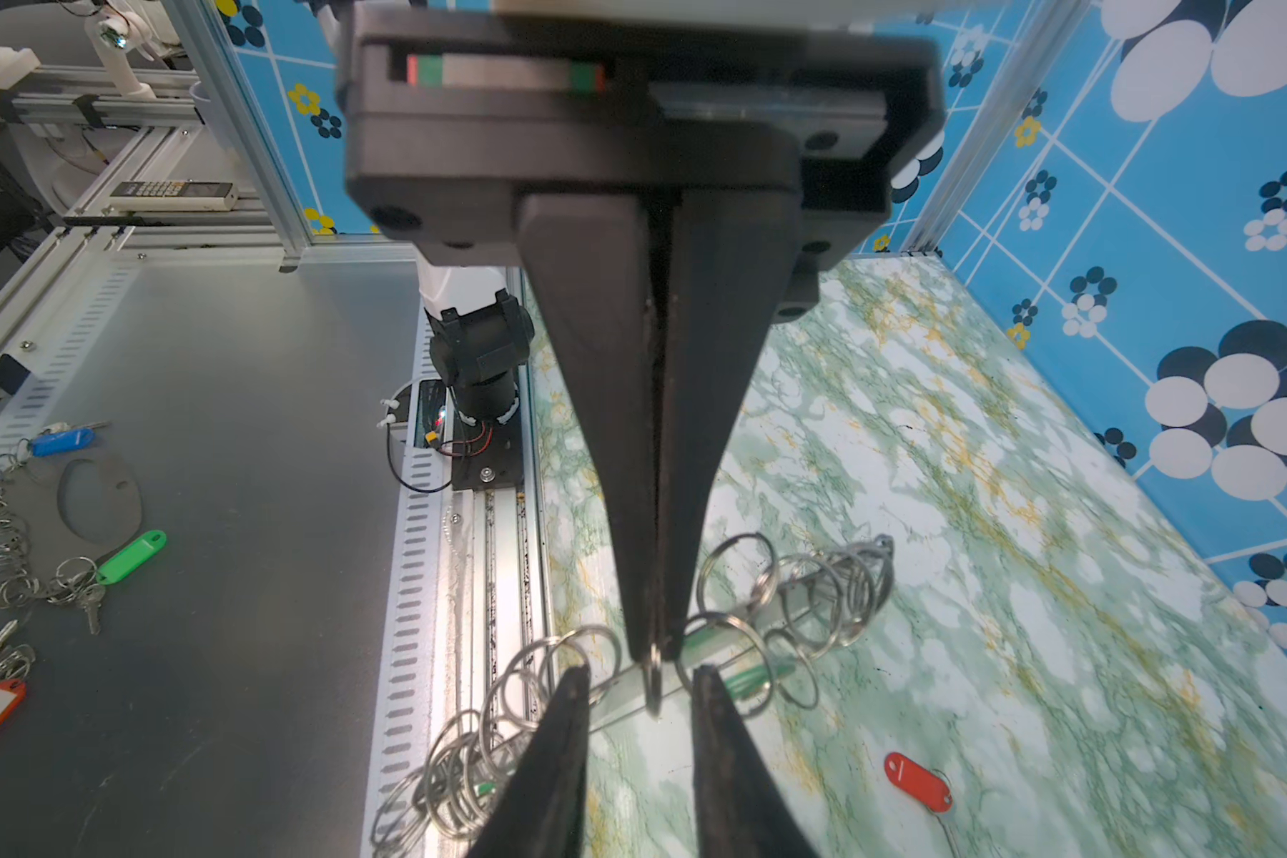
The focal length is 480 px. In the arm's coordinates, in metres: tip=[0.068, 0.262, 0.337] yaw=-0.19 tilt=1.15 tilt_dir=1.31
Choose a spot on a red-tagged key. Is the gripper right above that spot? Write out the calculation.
Red-tagged key: at (917, 781)
Going straight down, the gripper lands at: (572, 795)
Gap right in the picture ≈ 0.266 m
Gap up in the picture ≈ 0.005 m
Picture right, in the arm's axes = (cos(yaw), sin(yaw)) = (cos(-0.19), sin(-0.19)) = (0.982, -0.189)
Picture up, in the arm's axes = (-sin(yaw), cos(yaw)) = (0.189, 0.982)
Move = gap right × picture right + gap up × picture up = 0.266 × (0.982, -0.189) + 0.005 × (0.189, 0.982) = (0.262, -0.045) m
New position = tip + move = (0.068, 0.262) + (0.262, -0.045) = (0.330, 0.217) m
Distance to move = √(0.262² + (-0.045)²) = 0.266 m
Lined up (within 0.02 m)? 0.266 ≥ 0.02, so no
